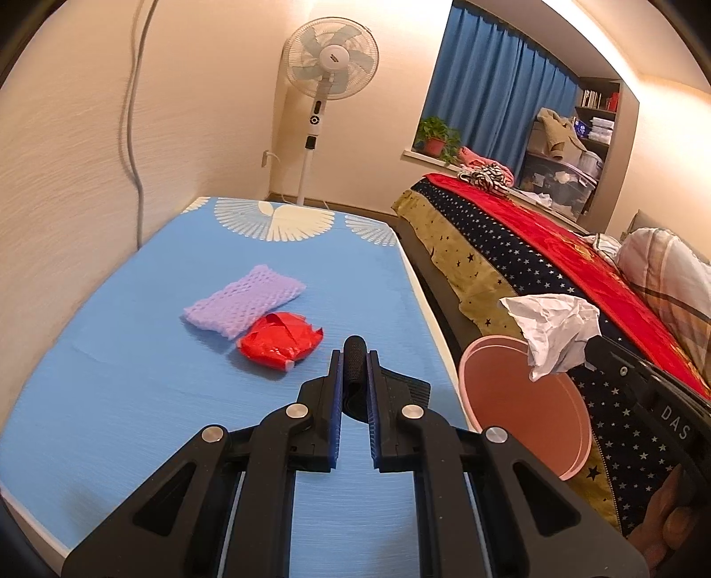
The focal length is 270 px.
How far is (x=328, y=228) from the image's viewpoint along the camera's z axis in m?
0.56

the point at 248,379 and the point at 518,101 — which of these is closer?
the point at 248,379

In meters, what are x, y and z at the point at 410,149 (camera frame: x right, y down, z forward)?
(0.331, -0.848, 1.476)

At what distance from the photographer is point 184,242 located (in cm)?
38.8

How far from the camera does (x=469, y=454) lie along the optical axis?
0.203 ft

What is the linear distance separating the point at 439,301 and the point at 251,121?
0.90 meters

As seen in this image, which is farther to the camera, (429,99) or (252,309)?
(429,99)

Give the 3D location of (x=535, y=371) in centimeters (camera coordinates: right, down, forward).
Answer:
(12.3, 5.5, 15.2)

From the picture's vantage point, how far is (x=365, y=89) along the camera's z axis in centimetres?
122.4

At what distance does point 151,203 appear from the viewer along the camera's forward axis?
0.36 meters

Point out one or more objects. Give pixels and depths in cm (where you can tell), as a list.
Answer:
- black ridged cylinder (356, 351): 12.1 cm
- mattress (133, 377): 18.3 cm
- standing fan (331, 62): 87.3 cm
- purple foam net (244, 300)
- red crumpled wrapper (279, 340): 24.7 cm
- pink bucket (524, 413): 38.3 cm

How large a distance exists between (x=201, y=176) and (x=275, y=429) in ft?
2.21

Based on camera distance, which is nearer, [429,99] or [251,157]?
[251,157]

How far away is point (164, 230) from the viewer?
15.77 inches

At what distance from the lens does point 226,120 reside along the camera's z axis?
58.4cm

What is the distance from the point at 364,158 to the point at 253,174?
68.8 cm

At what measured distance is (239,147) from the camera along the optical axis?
77.3 cm

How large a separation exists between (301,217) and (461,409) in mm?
480
